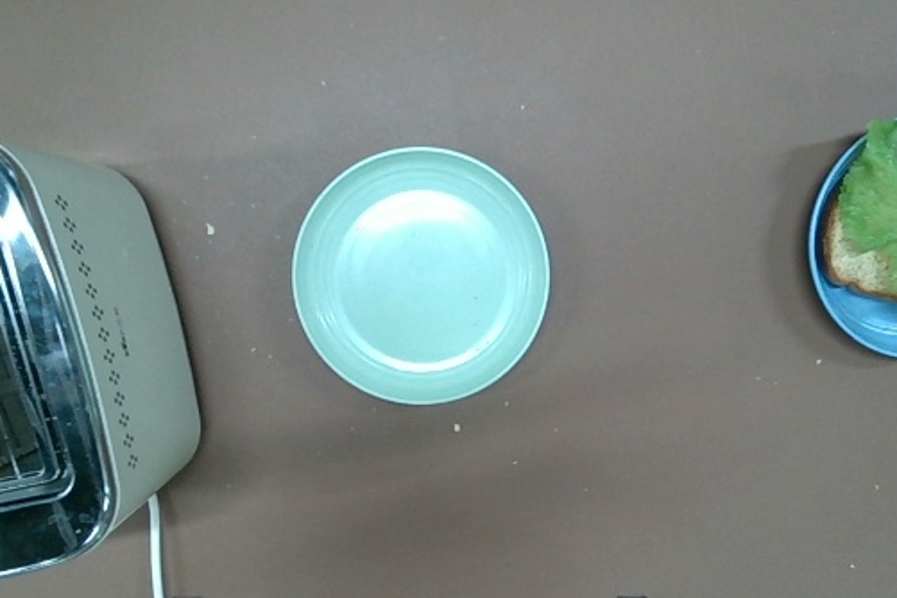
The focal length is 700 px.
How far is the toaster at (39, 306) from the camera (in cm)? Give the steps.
True span: about 23.8 cm
Edge pixels: (39, 153), (39, 566)
Span in the image = 566 - 153 = 413 px
Depth = focal length * true span / span in the image = 700 * 23.8 / 413 = 40.3 cm
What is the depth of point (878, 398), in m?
0.59
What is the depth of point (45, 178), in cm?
39.1
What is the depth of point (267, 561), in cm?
58.9
